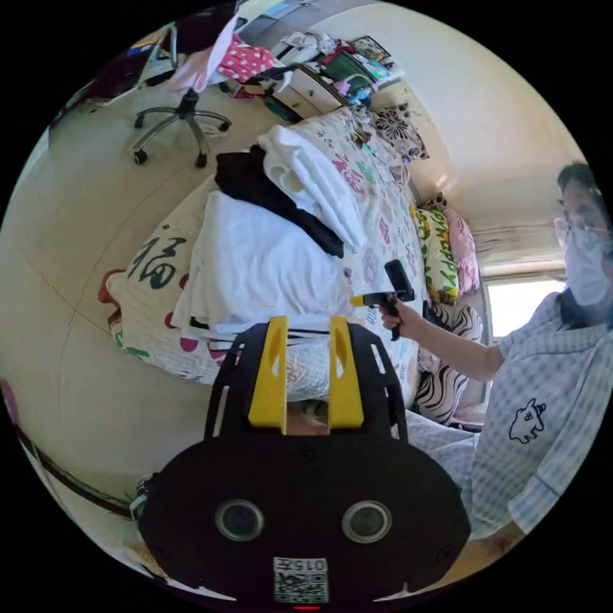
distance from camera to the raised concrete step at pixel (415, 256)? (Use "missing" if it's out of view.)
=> missing
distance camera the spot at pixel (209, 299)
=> Somewhere near 18.0 cm.
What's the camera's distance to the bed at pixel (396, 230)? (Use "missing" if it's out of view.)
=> Roughly 79.0 cm from the viewpoint.
